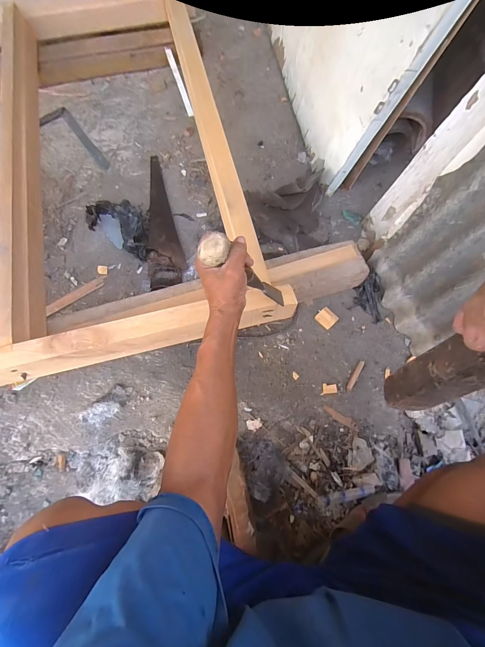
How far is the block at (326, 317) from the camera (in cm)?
76.4
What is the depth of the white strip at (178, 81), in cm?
100.9
